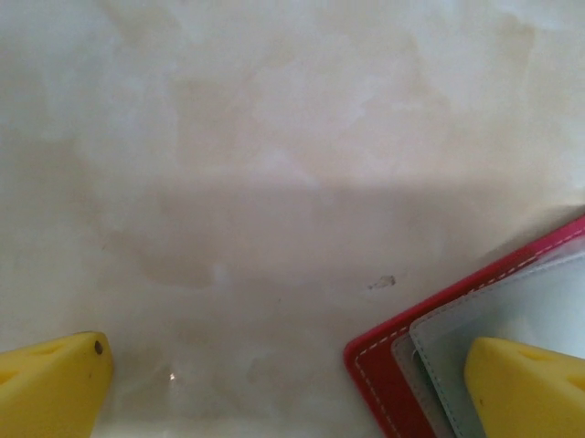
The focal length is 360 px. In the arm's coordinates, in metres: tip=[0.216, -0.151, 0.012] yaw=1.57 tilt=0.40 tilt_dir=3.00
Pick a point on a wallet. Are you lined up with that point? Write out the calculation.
Wallet: pixel (405, 365)
Where the gripper would land: (288, 347)
Error right in the picture ≈ 0.032 m
Error up in the picture ≈ -0.005 m
Picture right, in the arm's axes = (cos(yaw), sin(yaw)) = (cos(1.57), sin(1.57)) = (0.001, 1.000)
Picture up, in the arm's axes = (-sin(yaw), cos(yaw)) = (-1.000, 0.001)
Move = error right × picture right + error up × picture up = 0.032 × (0.001, 1.000) + (-0.005) × (-1.000, 0.001) = (0.005, 0.032) m
Target = tip + move = (0.216, -0.151) + (0.005, 0.032) = (0.221, -0.119) m
Distance to move = √(0.005² + 0.032²) = 0.032 m
Lined up (within 0.02 m)? 0.032 ≥ 0.02, so no
